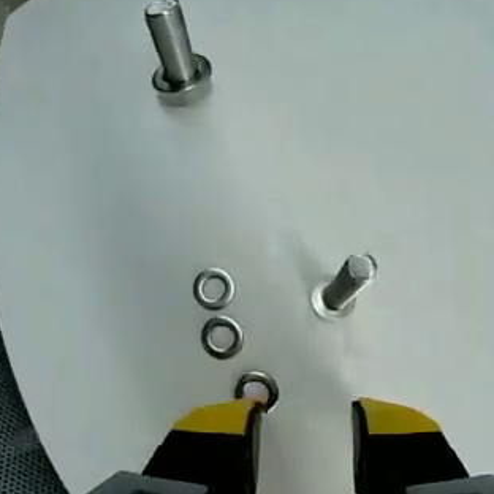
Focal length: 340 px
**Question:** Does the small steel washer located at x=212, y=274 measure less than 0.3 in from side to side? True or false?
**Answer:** false

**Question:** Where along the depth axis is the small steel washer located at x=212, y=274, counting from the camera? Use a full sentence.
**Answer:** The camera's distance to the small steel washer located at x=212, y=274 comes out to 6 in.

